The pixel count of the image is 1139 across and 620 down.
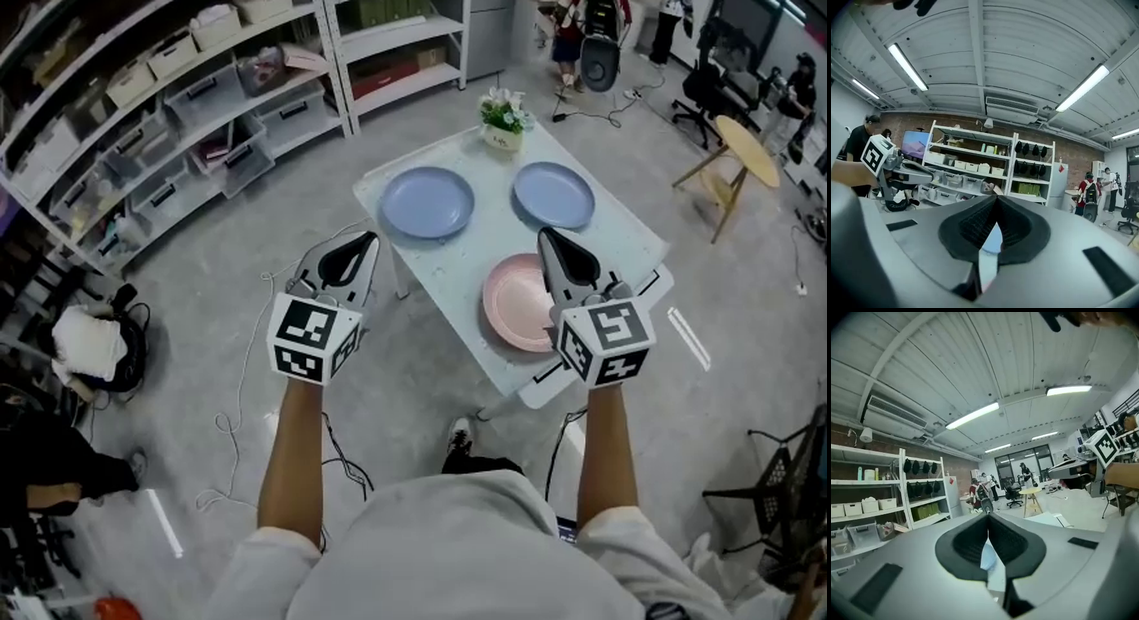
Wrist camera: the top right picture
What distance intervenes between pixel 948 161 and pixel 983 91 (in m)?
1.743

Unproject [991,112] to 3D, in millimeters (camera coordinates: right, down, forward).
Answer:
(170, -1128, 2320)

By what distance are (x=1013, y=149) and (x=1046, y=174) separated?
1119mm

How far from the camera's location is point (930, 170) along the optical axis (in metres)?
1.874

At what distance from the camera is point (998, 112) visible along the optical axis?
224.4 cm

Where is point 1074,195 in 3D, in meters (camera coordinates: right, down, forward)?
(2.439, 1.218, 1.727)

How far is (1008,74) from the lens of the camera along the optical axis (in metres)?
1.373

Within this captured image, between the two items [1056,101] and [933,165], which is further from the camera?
[933,165]

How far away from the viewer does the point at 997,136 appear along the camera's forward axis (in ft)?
6.487

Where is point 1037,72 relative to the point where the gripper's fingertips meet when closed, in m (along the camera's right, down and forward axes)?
(0.898, -1.522, 1.014)

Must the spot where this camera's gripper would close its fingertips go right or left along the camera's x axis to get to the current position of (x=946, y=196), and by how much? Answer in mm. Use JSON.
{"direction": "left", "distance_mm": 850}

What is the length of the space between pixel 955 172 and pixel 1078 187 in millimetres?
3795

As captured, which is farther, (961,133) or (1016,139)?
(961,133)

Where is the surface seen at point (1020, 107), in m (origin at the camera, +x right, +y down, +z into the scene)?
(0.826, -1.124, 1.933)

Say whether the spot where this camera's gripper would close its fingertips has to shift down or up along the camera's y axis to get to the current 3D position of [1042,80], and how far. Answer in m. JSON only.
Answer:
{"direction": "up", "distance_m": 1.484}

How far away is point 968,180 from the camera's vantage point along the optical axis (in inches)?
74.12

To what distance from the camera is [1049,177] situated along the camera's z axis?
184.2 cm

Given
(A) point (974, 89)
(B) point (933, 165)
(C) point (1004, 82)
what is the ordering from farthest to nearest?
(B) point (933, 165) > (A) point (974, 89) > (C) point (1004, 82)

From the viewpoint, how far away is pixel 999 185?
243.6cm

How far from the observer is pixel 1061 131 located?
7.025ft

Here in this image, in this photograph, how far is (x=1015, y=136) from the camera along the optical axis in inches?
76.53

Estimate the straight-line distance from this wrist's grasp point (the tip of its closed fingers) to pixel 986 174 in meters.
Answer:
1.834

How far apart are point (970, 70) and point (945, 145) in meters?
1.691

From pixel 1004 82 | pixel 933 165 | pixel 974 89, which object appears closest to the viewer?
pixel 1004 82

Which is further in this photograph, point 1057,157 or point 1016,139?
point 1057,157

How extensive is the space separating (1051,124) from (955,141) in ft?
10.321

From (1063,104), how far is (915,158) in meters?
3.917
